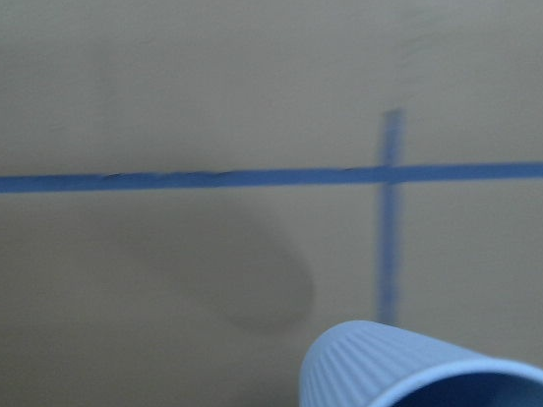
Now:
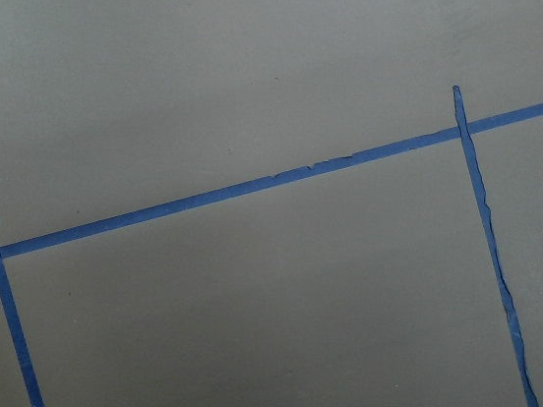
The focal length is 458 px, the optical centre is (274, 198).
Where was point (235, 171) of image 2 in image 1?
[81, 145]
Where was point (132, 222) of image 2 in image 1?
out of view
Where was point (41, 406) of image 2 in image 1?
out of view
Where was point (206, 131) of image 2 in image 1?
[52, 78]
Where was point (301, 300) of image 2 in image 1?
[134, 354]
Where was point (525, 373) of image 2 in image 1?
out of view
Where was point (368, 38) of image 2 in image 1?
[317, 0]
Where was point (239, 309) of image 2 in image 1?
[40, 347]
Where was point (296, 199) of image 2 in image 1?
[161, 205]
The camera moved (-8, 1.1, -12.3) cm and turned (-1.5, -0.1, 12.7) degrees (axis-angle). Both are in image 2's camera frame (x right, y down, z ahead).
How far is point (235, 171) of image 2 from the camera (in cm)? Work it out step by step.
Match in image 1: (81, 145)
Lens distortion: small
With the camera's turn undone = (81, 145) rotated by (1.5, 0.1, -12.7) degrees = (73, 177)
Shift in x = 73 − 235 = -162 px
Pixels from centre = 73 − 274 = -201 px
Depth = (focal length × move right − pixels from centre × move ahead) / shift = (458 × (-8) − (-201) × (-12.3)) / (-162) = (-3664 − 2472.3) / (-162) = -6136.3 / (-162) = 37.9 cm
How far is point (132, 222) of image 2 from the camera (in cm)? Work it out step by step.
Match in image 1: out of view, so can't triangulate
Depth ≈ 37.6 cm
